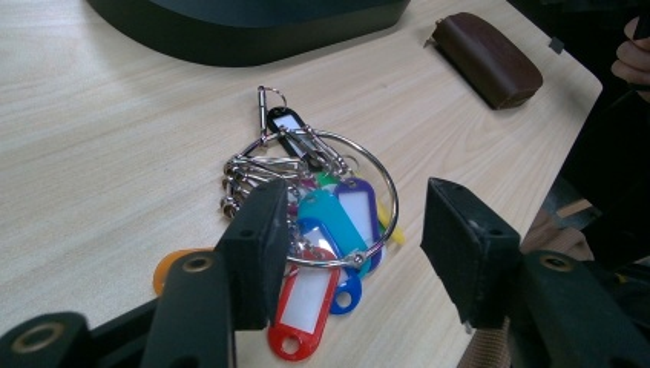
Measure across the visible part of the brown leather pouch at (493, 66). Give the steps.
Actual size ≈ 10.6 cm
Opposite edges: (446, 19), (526, 99)
Apparent size = sqrt((526 - 446)^2 + (99 - 19)^2) = 113 px
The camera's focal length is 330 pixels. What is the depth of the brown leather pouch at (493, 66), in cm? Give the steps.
Distance = focal length * actual size / apparent size = 330 * 10.6 / 113 = 31.0 cm
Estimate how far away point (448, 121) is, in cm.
26.8
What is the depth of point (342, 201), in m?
0.17
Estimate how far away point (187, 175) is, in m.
0.16
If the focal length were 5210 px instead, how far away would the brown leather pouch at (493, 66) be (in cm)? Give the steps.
Distance = focal length * actual size / apparent size = 5210 * 10.6 / 113 = 488.7 cm
